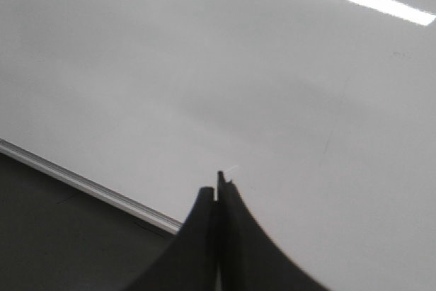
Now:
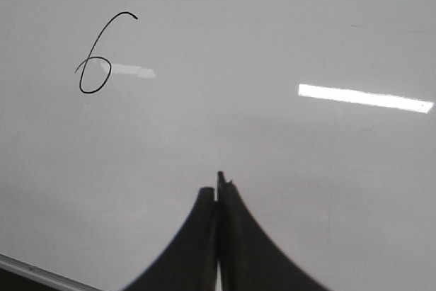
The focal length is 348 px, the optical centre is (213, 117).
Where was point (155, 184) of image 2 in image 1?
[140, 76]
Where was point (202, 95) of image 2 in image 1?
out of view
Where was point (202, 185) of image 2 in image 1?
[193, 86]
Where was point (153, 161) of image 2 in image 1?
[139, 49]
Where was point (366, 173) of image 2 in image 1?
[384, 103]
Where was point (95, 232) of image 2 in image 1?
[68, 116]
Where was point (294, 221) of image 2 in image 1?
[290, 140]
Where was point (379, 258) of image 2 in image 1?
[370, 190]
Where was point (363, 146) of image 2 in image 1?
[391, 72]
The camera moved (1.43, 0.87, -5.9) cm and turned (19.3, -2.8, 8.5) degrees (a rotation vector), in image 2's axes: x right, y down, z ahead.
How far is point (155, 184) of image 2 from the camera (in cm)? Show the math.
In image 1: (140, 76)
Lens distortion: small
With the camera's turn undone = (140, 76) rotated by (-19.3, 2.8, -8.5) degrees = (160, 204)
Shift in y = 204 - 184 = 20 px
Pixels from centre = 204 - 117 = 87 px
Depth = (focal length · move down - pixels from centre · move ahead) / shift = (348 · 0.87 - 87 · (-5.9)) / 20 = (302.76 - (-513.3)) / 20 = 816.06 / 20 = 40.8 cm
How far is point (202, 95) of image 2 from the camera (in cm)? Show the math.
In image 1: out of view, so can't triangulate
Estimated depth ≈ 38.9 cm
